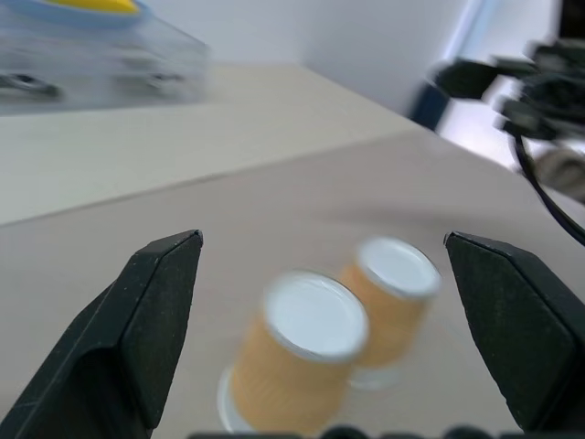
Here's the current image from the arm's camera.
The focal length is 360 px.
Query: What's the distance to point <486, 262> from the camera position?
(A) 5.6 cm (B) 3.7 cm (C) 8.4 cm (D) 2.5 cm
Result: C
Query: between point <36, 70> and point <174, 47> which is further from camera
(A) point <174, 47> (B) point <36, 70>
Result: A
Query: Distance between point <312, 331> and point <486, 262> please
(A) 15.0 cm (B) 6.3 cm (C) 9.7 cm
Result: C
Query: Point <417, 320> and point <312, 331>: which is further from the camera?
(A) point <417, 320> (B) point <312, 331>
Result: A
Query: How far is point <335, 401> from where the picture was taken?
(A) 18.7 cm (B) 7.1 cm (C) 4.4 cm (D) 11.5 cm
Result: A
